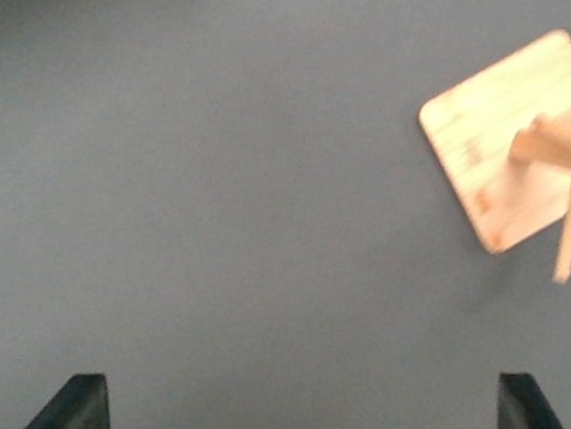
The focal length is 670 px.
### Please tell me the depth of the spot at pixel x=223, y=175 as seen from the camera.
61.1 centimetres.

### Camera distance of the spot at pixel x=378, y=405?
The depth is 66.1 centimetres.

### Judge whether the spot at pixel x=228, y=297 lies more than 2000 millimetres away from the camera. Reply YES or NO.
NO

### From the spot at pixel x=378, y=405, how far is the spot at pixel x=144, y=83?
I get 37.9 centimetres.

